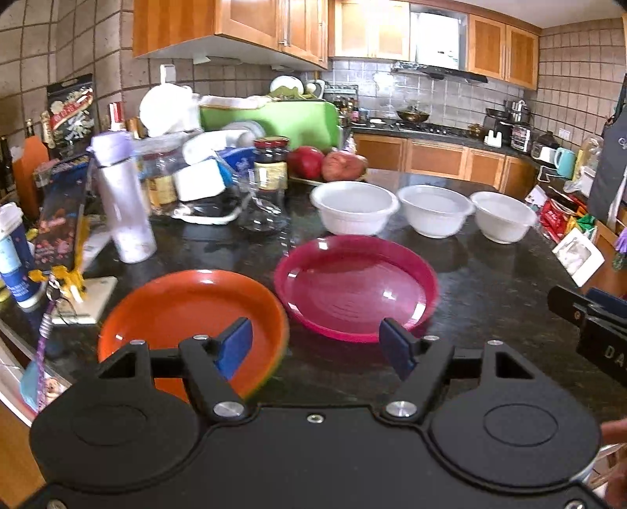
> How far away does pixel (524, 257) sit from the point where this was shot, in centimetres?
I'd say 38.0 cm.
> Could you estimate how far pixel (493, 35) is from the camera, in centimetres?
Its depth is about 174.4 cm.
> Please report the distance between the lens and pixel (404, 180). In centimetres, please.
Somewhere near 65.3 cm.
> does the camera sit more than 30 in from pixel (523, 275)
No
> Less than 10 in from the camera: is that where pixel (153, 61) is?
No
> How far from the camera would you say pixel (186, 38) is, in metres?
Estimated at 0.601 m.
